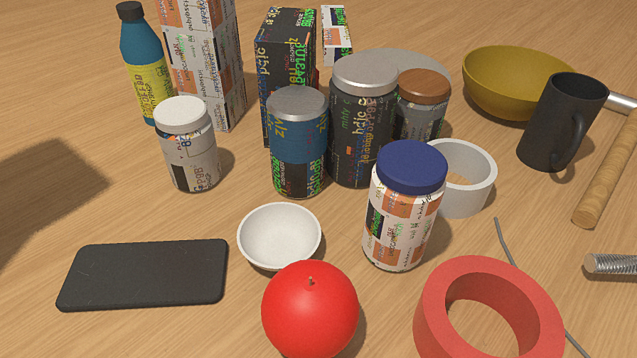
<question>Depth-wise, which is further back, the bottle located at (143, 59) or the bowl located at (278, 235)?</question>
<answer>bottle</answer>
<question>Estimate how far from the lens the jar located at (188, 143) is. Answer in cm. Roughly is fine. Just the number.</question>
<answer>43</answer>
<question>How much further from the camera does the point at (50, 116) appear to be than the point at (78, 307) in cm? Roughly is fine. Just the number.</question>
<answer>23</answer>
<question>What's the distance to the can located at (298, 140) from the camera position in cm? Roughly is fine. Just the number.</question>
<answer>42</answer>
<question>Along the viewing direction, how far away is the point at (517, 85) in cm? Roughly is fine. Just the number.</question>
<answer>66</answer>
